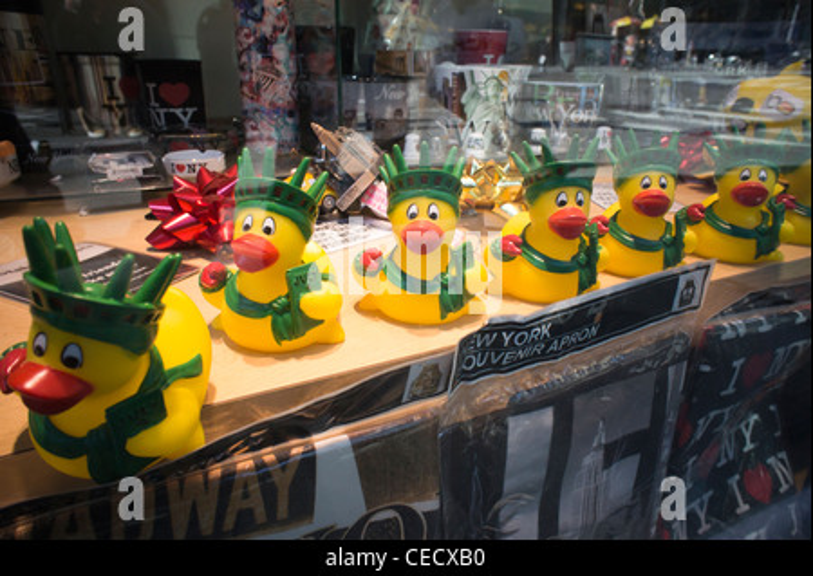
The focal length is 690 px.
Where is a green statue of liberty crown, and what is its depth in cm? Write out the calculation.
Location: (89, 297)
Edge pixels: (26, 253), (156, 322)
Apparent span = sqrt((156 - 26)**2 + (322 - 253)**2) = 147 px
Physical span ~ 4.9 cm
Distance = focal length * physical span / apparent span = 690 * 4.9 / 147 = 23.0 cm
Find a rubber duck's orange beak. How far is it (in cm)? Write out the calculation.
Location: (47, 389)
Edge pixels: (9, 380), (87, 394)
Apparent span = sqrt((87 - 9)**2 + (394 - 380)**2) = 79 px
Physical span ~ 2.6 cm
Distance = focal length * physical span / apparent span = 690 * 2.6 / 79 = 22.7 cm
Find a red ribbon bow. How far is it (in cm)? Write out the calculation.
Location: (196, 212)
Edge pixels: (154, 246), (235, 179)
Apparent span = sqrt((235 - 154)**2 + (246 - 179)**2) = 105 px
Physical span ~ 6.7 cm
Distance = focal length * physical span / apparent span = 690 * 6.7 / 105 = 44.0 cm
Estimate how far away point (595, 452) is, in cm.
32.0
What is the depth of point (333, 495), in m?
0.269
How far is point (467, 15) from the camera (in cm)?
37.5
